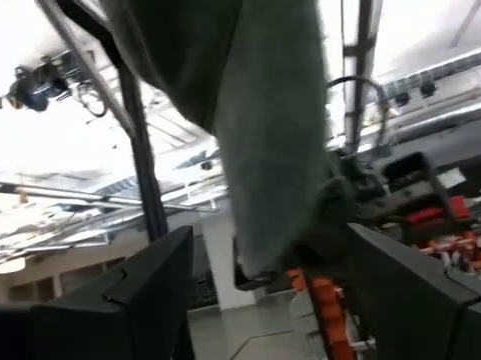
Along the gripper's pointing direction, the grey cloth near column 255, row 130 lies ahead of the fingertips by 48 mm.
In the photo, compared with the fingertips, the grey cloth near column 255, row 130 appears higher.
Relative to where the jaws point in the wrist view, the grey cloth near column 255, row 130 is 27 mm up.
